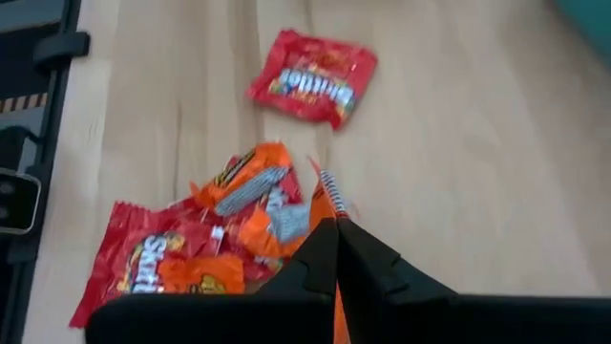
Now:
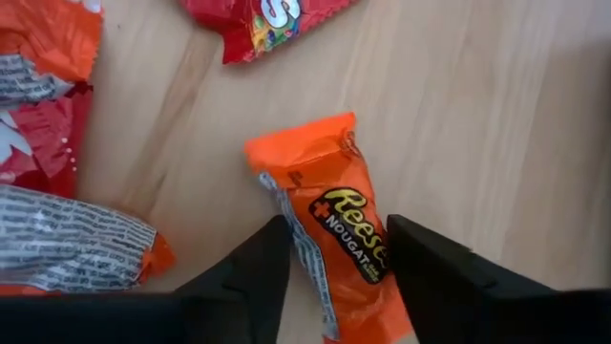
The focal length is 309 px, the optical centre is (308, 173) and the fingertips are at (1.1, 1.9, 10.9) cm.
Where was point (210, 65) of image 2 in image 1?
[328, 135]
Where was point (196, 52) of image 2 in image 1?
[320, 132]
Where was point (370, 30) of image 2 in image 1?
[388, 82]
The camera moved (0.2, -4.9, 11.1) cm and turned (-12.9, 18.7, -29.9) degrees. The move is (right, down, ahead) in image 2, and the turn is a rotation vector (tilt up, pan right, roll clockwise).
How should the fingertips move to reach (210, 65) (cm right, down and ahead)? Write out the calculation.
Same point in image 1: (328, 135)
Lens distortion: small
Without the rotation = (328, 135) rotated by (12.9, -18.7, 29.9) degrees = (265, 52)
Shift in x = 265 - 210 = 55 px
Pixels from centre = 265 - 308 = -43 px
Depth = (focal length * move right - pixels from centre * move ahead) / shift = (309 * 0.2 - (-43) * 11.1) / 55 = (61.8 - (-477.3)) / 55 = 539.1 / 55 = 9.8 cm
Right of the camera = (x - centre x) * depth / focal length = (210 - 308) * 9.8 / 309 = -3.1 cm
Down from the camera = (y - centre y) * depth / focal length = (65 - 173) * 9.8 / 309 = -3.4 cm
Offset = (right, down, depth) - fingertips = (-3.1, -3.4, 9.8) - (1.1, 1.9, 10.9) = (-4.2, -5.3, -1.1) cm
If I closed now, would that point be between the fingertips? no
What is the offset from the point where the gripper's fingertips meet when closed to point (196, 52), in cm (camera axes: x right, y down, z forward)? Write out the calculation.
Same point in image 1: (320, 132)
Lens distortion: small
Without the rotation = (320, 132) rotated by (12.9, -18.7, 29.9) degrees = (259, 44)
Shift in x = 259 - 196 = 63 px
Pixels from centre = 259 - 308 = -49 px
Depth = (focal length * move right - pixels from centre * move ahead) / shift = (309 * 0.2 - (-49) * 11.1) / 63 = (61.8 - (-543.9)) / 63 = 605.7 / 63 = 9.6 cm
Right of the camera = (x - centre x) * depth / focal length = (196 - 308) * 9.6 / 309 = -3.5 cm
Down from the camera = (y - centre y) * depth / focal length = (52 - 173) * 9.6 / 309 = -3.8 cm
Offset = (right, down, depth) - fingertips = (-3.5, -3.8, 9.6) - (1.1, 1.9, 10.9) = (-4.6, -5.7, -1.3) cm
If I closed now, would that point be between the fingertips? no
